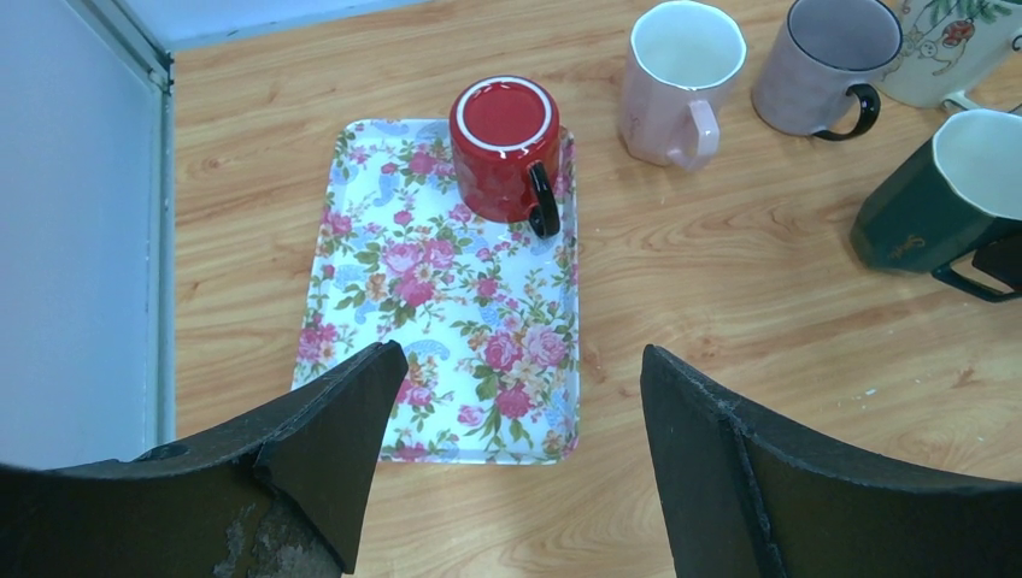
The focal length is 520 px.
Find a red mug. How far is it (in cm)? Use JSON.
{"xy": [505, 119], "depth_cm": 38.0}
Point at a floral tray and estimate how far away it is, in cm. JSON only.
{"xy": [438, 279], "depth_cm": 42.8}
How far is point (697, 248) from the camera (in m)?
0.44
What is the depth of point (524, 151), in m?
0.37
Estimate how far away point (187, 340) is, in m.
0.42
